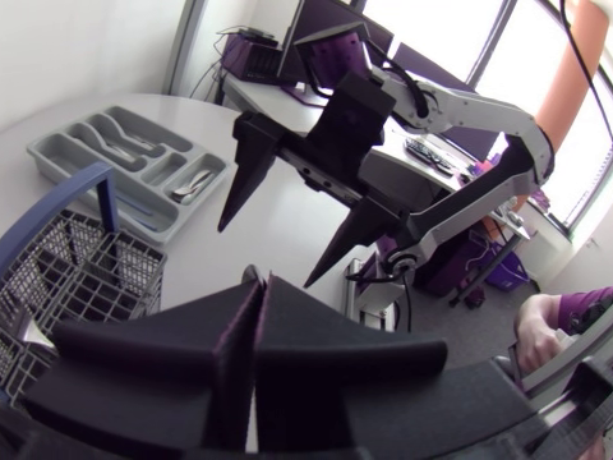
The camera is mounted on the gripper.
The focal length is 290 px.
Between pixel (489, 95) and pixel (101, 157), the one closer to the camera is pixel (101, 157).
The camera is separated from pixel (201, 37) by 122.0 cm.
The distance between the lens and pixel (307, 220) is 62.8 cm.
